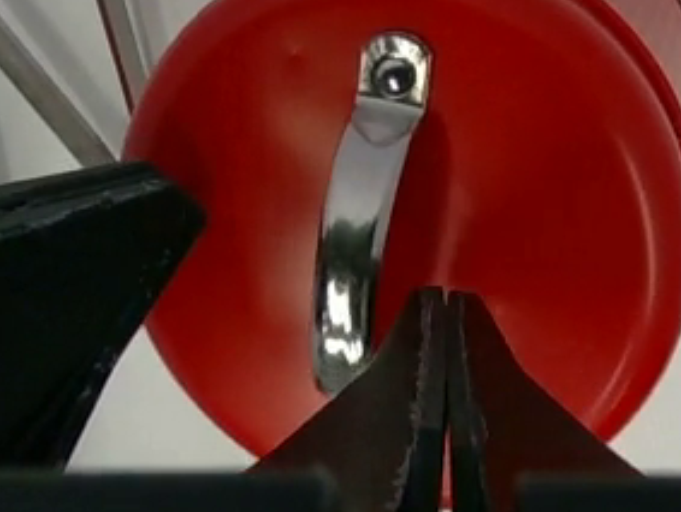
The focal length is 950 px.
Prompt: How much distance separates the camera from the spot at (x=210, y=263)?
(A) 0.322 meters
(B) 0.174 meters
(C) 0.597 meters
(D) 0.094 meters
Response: B

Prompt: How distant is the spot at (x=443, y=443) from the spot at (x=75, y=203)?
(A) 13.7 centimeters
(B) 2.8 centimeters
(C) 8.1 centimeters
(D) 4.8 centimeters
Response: C

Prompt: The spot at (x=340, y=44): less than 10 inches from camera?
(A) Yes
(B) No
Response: A

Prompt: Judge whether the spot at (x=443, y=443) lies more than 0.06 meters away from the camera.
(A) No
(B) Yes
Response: B

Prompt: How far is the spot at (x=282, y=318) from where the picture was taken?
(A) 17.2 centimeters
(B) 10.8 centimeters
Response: A

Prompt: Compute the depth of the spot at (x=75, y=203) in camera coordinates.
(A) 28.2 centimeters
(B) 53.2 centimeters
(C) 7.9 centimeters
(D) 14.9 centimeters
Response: D

